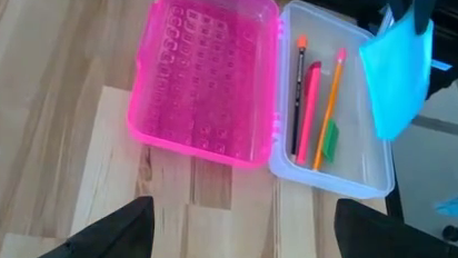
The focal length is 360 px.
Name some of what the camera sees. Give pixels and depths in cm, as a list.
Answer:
- orange pencil [331,95]: 44.1 cm
- pink lid [207,81]: 38.6 cm
- small green eraser [330,141]: 40.0 cm
- pink pen [310,114]: 40.1 cm

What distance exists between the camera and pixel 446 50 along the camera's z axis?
0.59 meters

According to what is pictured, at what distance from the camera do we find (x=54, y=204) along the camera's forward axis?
0.919ft

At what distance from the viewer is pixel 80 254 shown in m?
0.07

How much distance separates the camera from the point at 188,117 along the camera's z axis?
358 mm

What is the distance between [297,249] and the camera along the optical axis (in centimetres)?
34.0

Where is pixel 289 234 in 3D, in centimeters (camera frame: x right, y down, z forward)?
(5.8, 10.2, 34.4)

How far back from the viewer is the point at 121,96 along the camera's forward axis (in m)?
0.35

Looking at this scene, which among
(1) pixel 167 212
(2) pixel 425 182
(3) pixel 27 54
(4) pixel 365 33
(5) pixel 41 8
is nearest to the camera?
(1) pixel 167 212

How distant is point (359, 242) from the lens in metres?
0.09

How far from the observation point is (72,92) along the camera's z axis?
0.33 meters

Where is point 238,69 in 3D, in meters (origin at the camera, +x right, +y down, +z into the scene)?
(0.010, -0.066, 0.409)

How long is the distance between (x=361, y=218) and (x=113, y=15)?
366 millimetres

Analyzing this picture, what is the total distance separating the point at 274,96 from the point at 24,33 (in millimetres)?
247

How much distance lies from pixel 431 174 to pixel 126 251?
1824 mm

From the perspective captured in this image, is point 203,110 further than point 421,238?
Yes

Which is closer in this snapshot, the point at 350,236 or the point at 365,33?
the point at 350,236

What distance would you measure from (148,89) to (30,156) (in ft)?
0.40
